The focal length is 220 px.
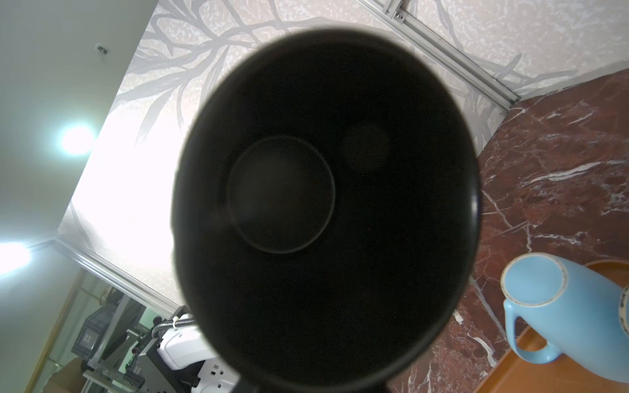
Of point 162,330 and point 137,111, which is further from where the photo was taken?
point 137,111

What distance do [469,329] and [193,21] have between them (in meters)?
0.911

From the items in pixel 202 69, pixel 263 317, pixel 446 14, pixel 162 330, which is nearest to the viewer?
pixel 263 317

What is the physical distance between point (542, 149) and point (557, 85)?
0.168 metres

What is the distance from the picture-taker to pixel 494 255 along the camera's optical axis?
390 millimetres

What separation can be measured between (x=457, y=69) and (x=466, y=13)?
131mm

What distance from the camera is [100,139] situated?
0.655 metres

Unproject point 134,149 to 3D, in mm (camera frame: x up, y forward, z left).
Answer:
(136, 657, 511)

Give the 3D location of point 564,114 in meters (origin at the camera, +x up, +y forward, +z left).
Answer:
(0.147, 0.414, -0.485)

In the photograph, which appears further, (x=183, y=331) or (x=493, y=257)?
(x=493, y=257)

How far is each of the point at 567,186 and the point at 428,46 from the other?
0.435 metres

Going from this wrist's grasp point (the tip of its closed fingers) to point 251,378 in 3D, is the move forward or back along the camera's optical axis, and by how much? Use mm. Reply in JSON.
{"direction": "back", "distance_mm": 45}

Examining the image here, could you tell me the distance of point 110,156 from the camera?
66.1 cm

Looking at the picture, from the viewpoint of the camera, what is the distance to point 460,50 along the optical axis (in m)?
0.565

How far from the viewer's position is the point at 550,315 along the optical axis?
203 mm

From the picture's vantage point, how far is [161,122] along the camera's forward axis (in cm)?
64.5

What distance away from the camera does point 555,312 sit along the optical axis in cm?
20.0

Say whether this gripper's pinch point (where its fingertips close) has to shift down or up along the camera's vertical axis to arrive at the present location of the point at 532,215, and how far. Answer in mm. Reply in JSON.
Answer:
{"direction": "up", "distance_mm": 24}

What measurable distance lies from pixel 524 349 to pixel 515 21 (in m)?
0.549

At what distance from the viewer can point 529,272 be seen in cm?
22.9

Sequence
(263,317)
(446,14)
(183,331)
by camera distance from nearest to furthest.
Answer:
(263,317) < (183,331) < (446,14)

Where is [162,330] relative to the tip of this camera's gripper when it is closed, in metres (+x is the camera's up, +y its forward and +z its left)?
(-0.158, 0.277, 0.241)

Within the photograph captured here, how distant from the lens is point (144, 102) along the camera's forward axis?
638 mm

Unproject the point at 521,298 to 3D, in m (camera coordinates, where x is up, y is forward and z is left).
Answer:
(-0.095, 0.224, -0.219)

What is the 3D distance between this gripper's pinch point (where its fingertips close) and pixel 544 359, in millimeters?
340

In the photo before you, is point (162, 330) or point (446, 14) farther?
point (446, 14)

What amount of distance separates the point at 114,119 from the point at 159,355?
0.635 meters
